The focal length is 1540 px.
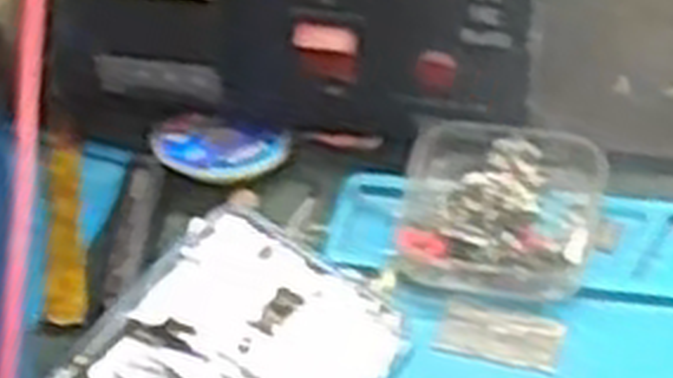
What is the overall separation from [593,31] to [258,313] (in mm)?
143

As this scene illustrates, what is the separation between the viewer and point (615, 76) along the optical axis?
19.98 inches

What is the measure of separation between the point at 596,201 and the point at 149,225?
14.6 cm

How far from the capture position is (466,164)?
19.92 inches

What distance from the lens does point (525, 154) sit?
0.506 meters

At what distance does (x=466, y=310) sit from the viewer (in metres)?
0.478

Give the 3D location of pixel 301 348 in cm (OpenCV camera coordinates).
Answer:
(-1.1, 4.8, 46.5)

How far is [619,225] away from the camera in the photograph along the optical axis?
49.6 cm

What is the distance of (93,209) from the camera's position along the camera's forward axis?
527 mm

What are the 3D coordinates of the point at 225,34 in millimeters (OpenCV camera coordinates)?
(-36, -50, 507)

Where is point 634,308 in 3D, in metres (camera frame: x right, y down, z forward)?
(0.093, 0.037, 0.472)

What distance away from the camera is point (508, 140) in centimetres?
50.8

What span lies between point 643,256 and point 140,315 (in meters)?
0.159

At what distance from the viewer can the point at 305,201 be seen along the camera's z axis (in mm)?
520

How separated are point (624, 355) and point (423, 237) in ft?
0.243

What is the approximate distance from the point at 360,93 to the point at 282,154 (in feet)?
0.111

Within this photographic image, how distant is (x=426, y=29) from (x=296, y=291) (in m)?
0.102

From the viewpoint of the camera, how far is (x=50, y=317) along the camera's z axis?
497 millimetres
